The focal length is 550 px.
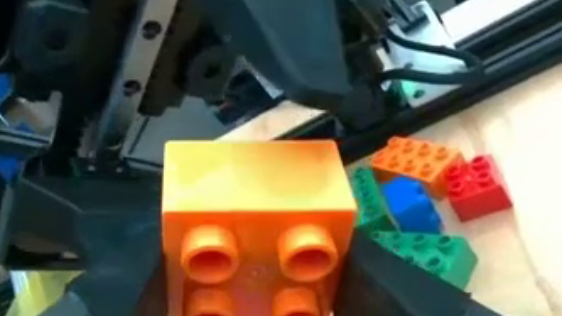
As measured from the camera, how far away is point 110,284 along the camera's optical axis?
0.243 ft

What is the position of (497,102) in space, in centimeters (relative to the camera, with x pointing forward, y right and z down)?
(43.8, 16.1, -4.2)

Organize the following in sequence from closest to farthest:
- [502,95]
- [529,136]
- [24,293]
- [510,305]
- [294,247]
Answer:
[294,247], [510,305], [529,136], [502,95], [24,293]

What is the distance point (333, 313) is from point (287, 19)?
0.055 metres

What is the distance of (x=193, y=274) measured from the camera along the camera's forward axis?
0.290 ft

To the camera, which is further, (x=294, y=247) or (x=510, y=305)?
(x=510, y=305)

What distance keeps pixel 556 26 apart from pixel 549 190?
0.523ft

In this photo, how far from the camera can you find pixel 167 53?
167 mm

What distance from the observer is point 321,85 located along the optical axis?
0.097 meters

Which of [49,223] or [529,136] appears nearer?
[49,223]

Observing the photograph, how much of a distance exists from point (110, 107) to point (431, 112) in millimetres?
340

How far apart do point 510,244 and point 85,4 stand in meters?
0.275

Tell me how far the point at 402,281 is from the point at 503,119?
36.7 cm

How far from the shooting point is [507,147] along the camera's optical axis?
393 mm

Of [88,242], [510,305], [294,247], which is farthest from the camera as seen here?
[510,305]

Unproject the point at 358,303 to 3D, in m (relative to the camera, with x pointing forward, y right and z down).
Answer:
(0.090, 0.012, 0.023)

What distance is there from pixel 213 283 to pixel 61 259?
115 millimetres

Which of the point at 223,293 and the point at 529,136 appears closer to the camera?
the point at 223,293

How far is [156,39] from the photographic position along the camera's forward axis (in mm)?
160

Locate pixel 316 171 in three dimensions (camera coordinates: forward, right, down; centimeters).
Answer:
(9.7, 0.6, 0.2)

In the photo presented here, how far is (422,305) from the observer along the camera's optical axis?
75 mm

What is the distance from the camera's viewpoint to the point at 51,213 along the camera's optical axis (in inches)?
6.16

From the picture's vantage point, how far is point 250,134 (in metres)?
0.637
